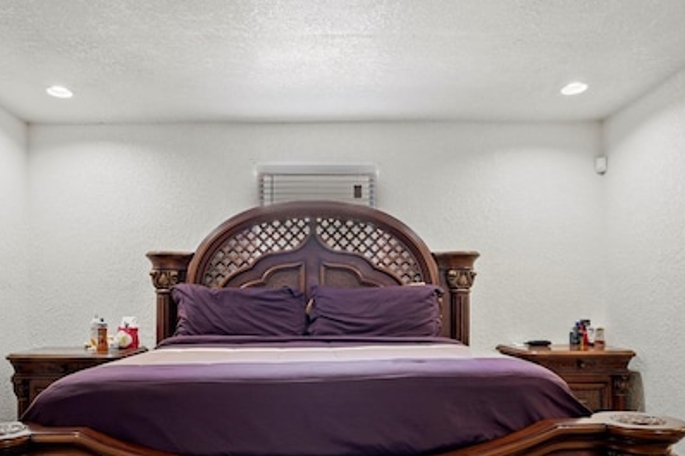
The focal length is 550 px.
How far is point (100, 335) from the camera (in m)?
3.520
